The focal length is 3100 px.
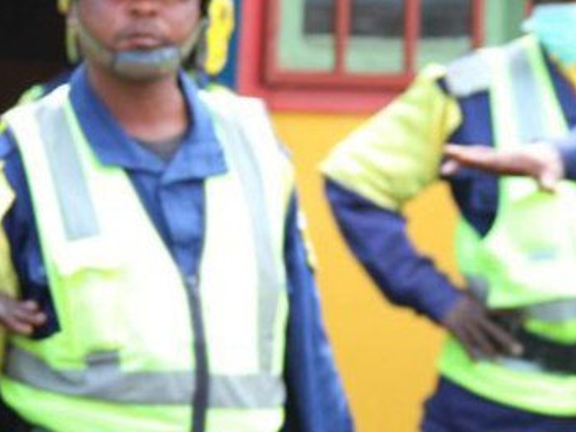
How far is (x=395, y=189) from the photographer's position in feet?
24.5

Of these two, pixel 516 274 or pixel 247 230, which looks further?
pixel 516 274

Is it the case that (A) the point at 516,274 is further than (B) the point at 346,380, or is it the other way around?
(B) the point at 346,380

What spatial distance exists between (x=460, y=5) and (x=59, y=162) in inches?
123

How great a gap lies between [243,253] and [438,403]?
179 centimetres

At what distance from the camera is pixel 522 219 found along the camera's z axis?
7251mm

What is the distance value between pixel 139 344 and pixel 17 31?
220 inches

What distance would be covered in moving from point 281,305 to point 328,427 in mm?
312

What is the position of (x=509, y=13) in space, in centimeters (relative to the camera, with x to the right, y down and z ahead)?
(62, -57, 867)

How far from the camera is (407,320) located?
857 centimetres

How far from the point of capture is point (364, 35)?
337 inches

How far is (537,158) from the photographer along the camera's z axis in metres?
5.39

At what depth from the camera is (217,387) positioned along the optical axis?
562 centimetres

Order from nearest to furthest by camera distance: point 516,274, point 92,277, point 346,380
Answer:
point 92,277, point 516,274, point 346,380

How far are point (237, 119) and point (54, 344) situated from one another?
0.62m

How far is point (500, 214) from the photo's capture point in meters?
7.30

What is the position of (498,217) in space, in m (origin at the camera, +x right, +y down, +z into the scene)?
(0.49, 0.00, 7.30)

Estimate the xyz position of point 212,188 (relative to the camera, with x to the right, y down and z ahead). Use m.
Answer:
(-0.14, -0.05, 5.76)

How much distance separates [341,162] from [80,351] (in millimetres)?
1980

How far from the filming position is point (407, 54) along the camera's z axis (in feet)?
28.2

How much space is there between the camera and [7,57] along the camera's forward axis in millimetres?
10976

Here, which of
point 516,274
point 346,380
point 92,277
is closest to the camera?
point 92,277

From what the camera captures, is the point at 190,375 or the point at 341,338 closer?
the point at 190,375
